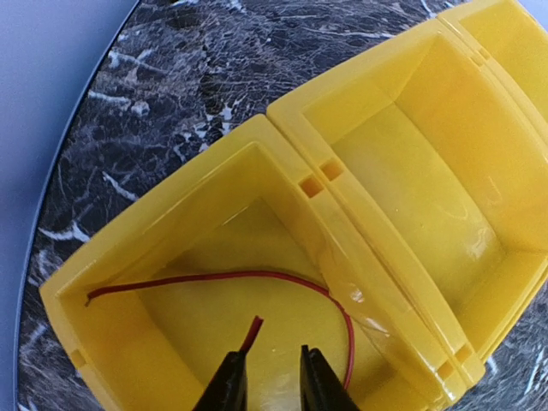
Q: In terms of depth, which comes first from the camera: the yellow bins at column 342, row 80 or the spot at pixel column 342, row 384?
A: yellow bins at column 342, row 80
